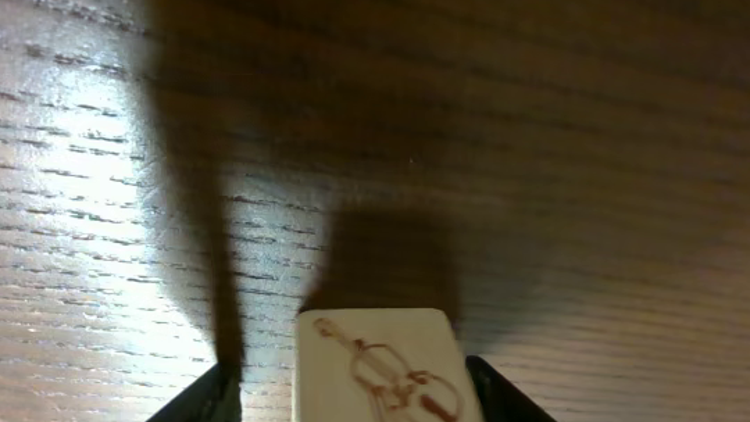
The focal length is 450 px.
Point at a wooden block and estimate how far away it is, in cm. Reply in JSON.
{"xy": [389, 419], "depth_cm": 7.0}
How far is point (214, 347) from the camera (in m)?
0.090
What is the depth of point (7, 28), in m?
0.053
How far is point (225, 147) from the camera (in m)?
0.065
